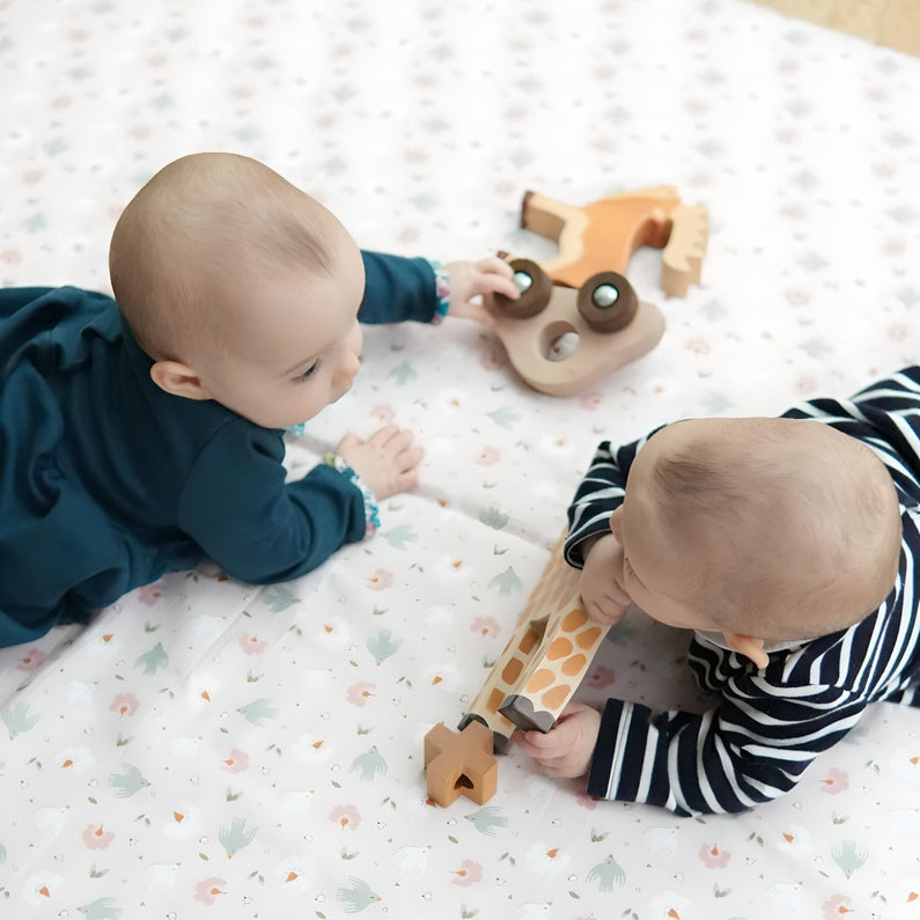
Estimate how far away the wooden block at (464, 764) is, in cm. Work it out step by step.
Edge pixels: (476, 720), (476, 804)
Physical size ≈ 6.9 cm
Size in the image = 804 − 720 = 84 px
Focal length ≈ 1040 px
Depth = focal length × physical size ÷ size in the image = 1040 × 6.9 ÷ 84 = 85.4 cm
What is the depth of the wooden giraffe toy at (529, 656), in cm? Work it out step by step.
Edge pixels: (578, 578), (428, 799)
Physical size ≈ 22.2 cm
Size in the image = √((578 − 428)² + (799 − 578)²) = 267 px
Depth = focal length × physical size ÷ size in the image = 1040 × 22.2 ÷ 267 = 86.5 cm
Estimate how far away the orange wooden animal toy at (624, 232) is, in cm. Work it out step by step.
Edge pixels: (521, 228), (709, 228)
Physical size ≈ 22.2 cm
Size in the image = 709 − 521 = 188 px
Depth = focal length × physical size ÷ size in the image = 1040 × 22.2 ÷ 188 = 122.8 cm
